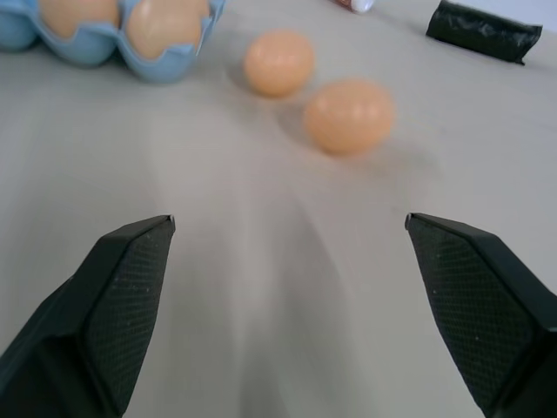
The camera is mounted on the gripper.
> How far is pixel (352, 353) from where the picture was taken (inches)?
4.8
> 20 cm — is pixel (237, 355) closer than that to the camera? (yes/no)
yes
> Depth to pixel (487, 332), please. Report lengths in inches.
2.6
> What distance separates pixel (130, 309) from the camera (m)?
0.070
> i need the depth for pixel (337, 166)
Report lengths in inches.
7.8
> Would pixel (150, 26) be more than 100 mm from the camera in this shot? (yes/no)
yes
